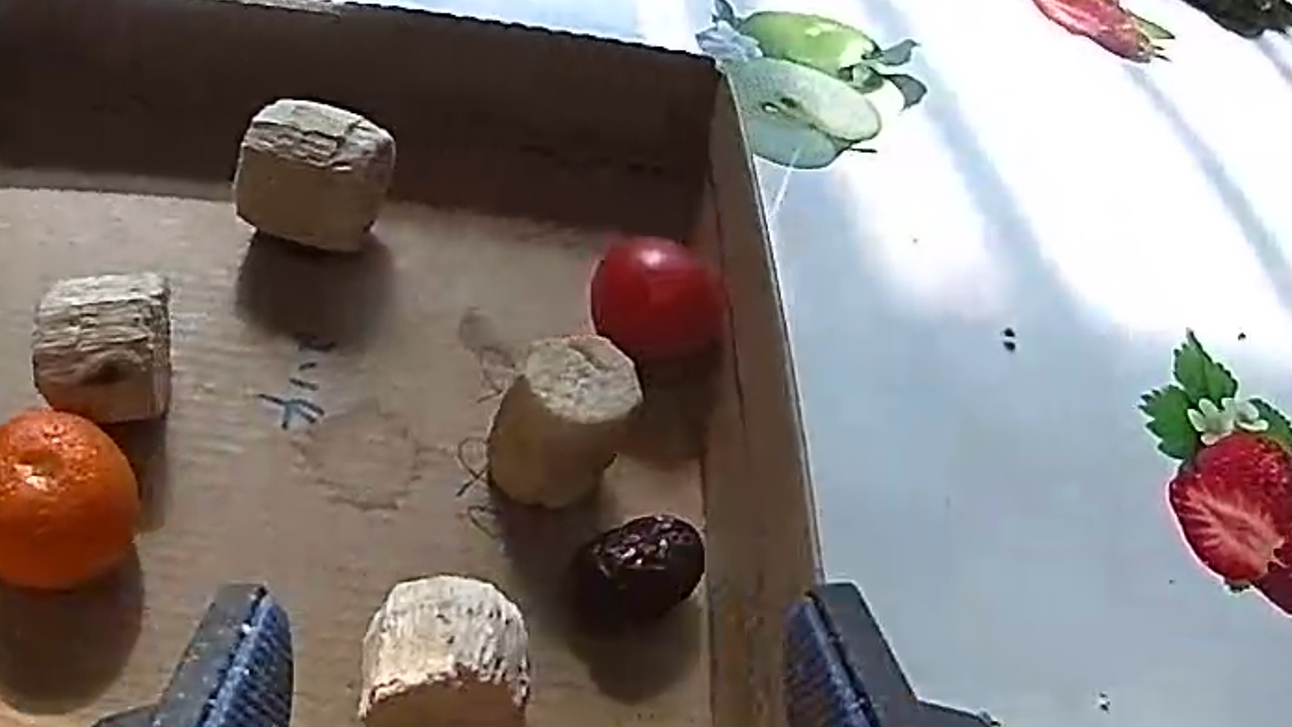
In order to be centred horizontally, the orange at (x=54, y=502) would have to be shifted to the right.
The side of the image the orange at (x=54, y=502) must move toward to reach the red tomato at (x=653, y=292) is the right.
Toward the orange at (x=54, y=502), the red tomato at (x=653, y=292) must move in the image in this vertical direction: down.
